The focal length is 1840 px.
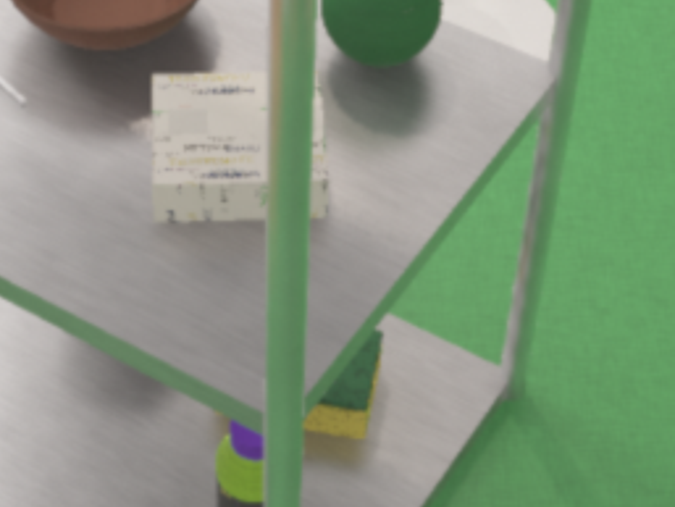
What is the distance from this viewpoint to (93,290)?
90.4cm

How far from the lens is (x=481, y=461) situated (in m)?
1.200

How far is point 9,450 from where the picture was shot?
1168 mm

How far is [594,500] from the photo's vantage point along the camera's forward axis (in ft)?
3.881

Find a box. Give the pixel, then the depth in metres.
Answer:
[219, 148], 0.934 metres

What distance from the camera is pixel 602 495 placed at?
3.890 feet

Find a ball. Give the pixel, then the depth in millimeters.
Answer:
(382, 3), 971 millimeters
